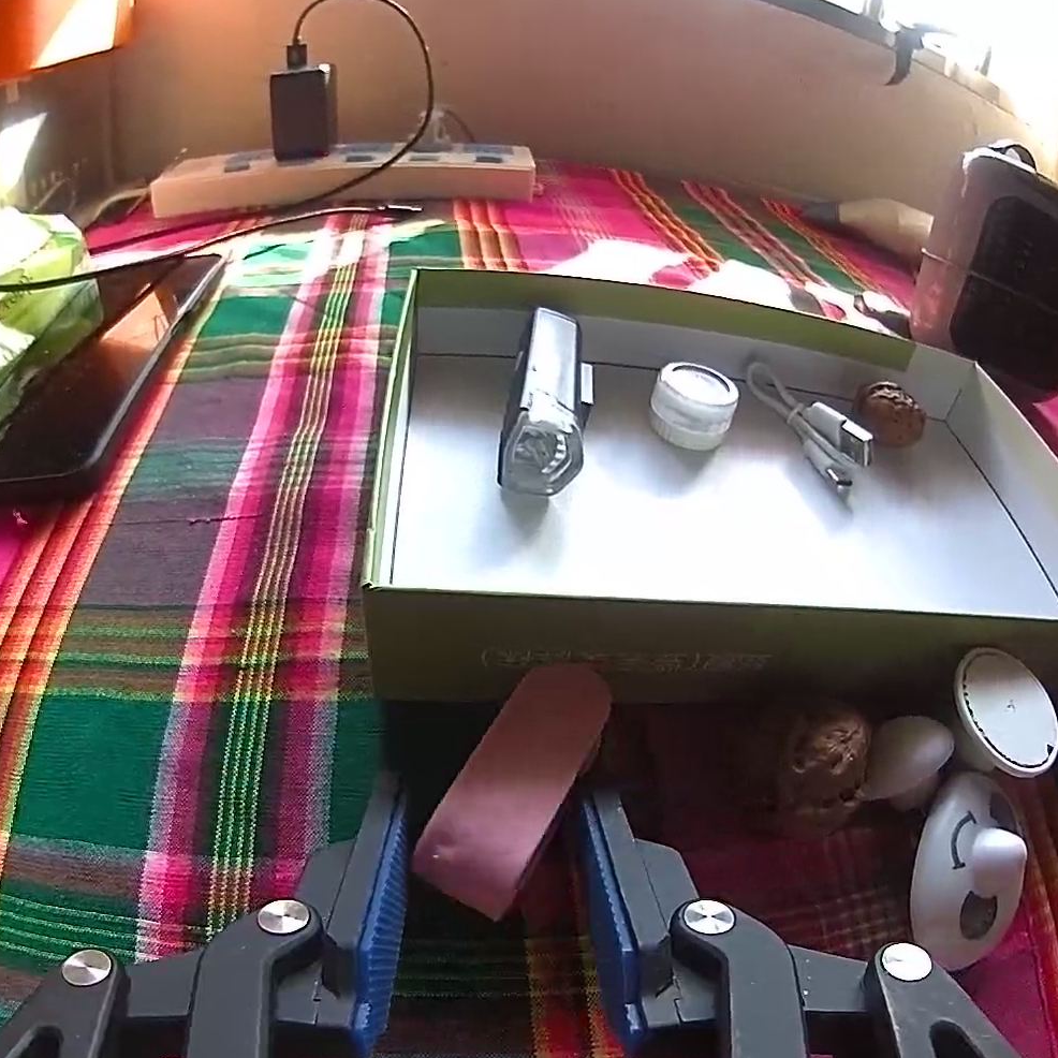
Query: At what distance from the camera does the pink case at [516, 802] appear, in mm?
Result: Approximately 107 mm.
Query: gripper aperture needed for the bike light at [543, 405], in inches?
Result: Approximately 0.8 in.
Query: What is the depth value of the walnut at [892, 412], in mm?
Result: Approximately 203 mm.
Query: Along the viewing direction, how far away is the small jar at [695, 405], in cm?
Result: Approximately 19.1 cm.
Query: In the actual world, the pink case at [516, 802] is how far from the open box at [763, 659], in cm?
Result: Approximately 6.1 cm.
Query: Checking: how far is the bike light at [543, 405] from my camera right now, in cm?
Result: Approximately 16.3 cm.
